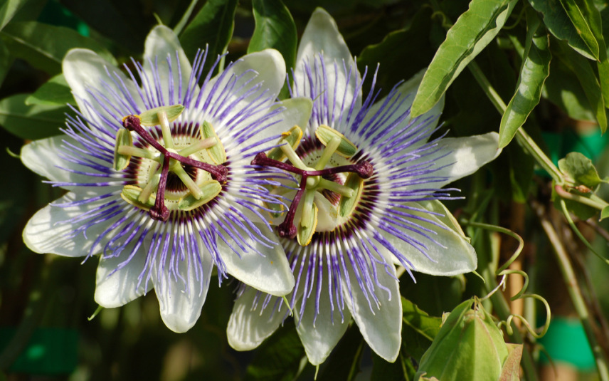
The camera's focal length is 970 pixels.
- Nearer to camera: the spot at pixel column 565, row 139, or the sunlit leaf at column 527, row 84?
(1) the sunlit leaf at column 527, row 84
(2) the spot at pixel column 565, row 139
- 1
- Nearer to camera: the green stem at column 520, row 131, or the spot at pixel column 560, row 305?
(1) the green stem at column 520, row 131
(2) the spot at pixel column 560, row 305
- 1
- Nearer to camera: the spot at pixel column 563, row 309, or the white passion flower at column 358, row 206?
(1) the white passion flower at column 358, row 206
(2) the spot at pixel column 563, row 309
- 1
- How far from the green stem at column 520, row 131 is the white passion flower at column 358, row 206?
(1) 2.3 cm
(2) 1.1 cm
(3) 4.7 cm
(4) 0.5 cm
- 3
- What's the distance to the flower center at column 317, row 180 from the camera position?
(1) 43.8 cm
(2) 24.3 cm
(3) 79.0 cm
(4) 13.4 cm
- 2
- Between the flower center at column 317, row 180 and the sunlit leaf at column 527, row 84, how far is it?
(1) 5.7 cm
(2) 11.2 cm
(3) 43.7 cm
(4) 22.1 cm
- 1
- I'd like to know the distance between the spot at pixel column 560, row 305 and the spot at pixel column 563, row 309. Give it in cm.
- 0.2 cm.
